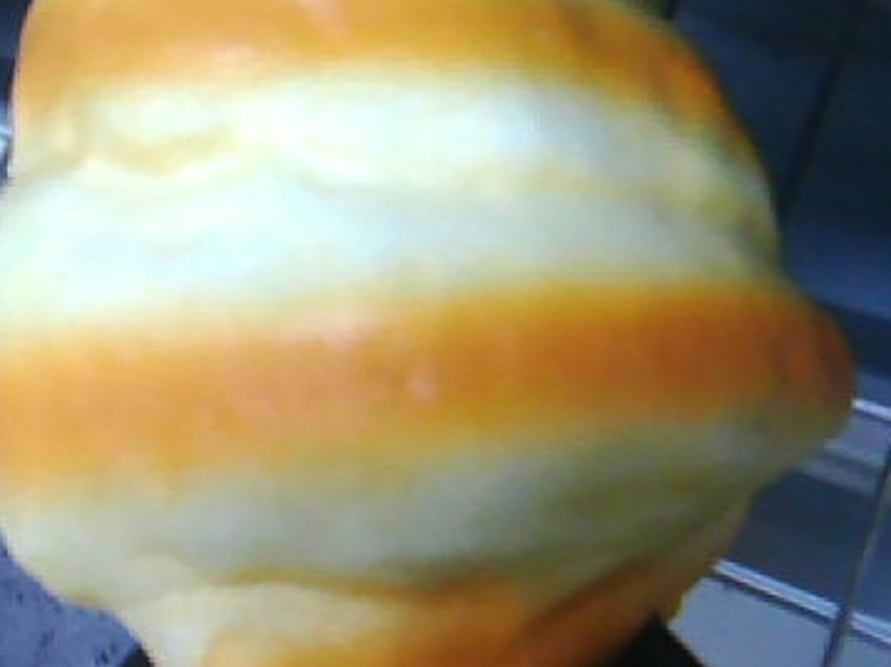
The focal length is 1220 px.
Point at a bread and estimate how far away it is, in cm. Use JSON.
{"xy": [394, 349], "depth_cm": 7.4}
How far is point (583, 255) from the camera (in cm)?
7.9
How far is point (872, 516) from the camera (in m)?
0.182
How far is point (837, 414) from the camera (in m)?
0.094
